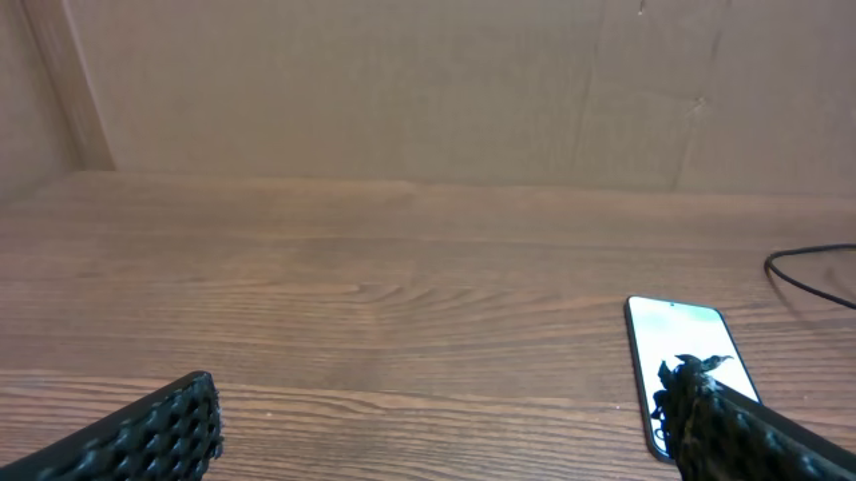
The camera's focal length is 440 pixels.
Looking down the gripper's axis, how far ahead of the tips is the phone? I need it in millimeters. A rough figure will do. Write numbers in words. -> Two hundred eleven millimetres.
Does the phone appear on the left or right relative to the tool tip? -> Right.
